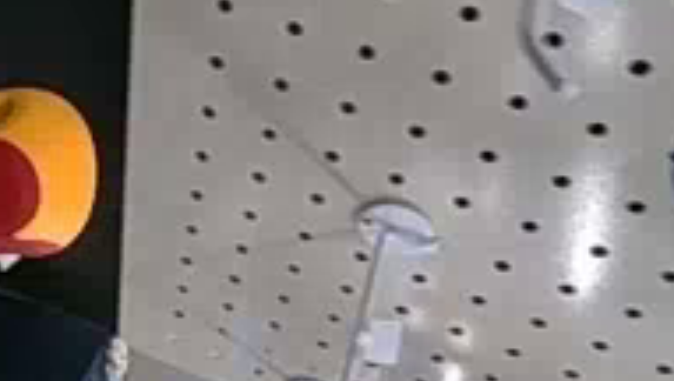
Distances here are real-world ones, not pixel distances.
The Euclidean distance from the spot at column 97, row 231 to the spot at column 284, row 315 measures 0.131 m.
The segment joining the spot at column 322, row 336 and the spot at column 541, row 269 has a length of 0.136 m.
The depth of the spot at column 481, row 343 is 0.403 m.
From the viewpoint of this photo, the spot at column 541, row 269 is 0.354 m away.
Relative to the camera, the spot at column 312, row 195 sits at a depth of 0.358 m.
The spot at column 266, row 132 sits 0.340 m from the camera.
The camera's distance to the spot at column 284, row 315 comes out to 0.434 m.
